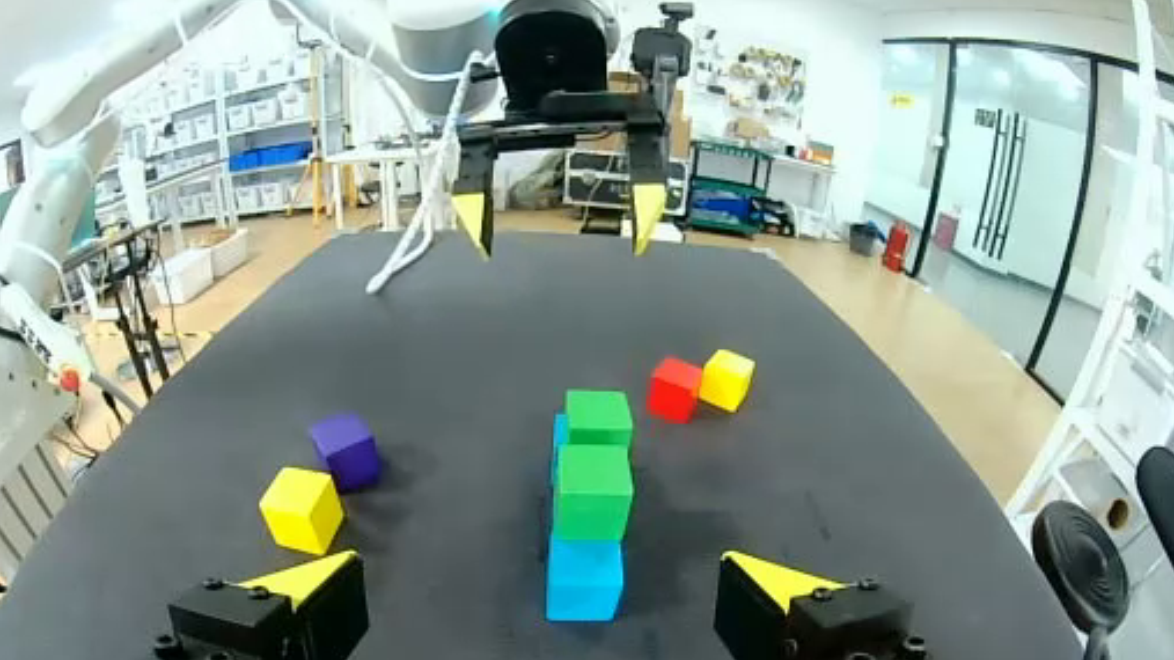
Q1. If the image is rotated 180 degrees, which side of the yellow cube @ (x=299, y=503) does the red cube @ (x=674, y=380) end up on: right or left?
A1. Left.

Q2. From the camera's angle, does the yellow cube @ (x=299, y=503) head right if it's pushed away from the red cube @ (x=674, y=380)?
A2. No.

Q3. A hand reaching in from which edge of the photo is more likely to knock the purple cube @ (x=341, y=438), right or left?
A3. Left.

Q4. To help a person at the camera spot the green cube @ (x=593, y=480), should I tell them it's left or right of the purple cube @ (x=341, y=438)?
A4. Right.

